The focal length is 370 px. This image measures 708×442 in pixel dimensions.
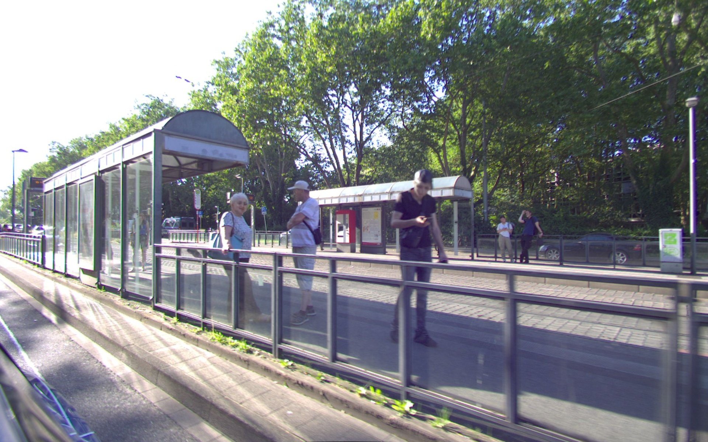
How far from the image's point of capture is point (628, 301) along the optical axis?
7.46 meters

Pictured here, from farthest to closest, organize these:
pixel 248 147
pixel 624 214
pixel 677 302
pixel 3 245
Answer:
pixel 624 214, pixel 3 245, pixel 677 302, pixel 248 147

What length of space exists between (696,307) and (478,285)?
4.08 m

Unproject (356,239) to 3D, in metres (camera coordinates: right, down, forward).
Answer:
(0.36, 0.95, 17.74)

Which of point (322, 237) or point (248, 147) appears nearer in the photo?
point (322, 237)

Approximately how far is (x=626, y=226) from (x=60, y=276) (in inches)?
1212

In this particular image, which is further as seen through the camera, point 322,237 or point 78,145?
point 78,145

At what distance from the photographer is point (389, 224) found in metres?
3.71

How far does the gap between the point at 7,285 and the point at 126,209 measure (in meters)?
6.02

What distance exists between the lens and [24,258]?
41.6 feet

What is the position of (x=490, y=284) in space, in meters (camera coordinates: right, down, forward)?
(3.76, 1.66, 9.70)

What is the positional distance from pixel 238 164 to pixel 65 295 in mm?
4202

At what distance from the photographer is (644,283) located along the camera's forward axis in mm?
8497

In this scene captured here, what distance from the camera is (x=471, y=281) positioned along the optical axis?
408 inches

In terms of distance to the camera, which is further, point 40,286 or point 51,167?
point 51,167

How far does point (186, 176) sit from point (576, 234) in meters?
11.5

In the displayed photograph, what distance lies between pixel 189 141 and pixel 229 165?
1279 mm

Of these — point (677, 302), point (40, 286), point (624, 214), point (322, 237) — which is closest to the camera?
point (322, 237)

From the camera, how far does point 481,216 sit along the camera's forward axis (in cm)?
2692

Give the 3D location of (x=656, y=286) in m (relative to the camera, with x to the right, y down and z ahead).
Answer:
(6.97, 1.46, 8.32)

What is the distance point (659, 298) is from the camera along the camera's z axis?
7.77 m

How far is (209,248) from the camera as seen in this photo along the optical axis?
14.2 ft

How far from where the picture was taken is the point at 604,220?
2481cm
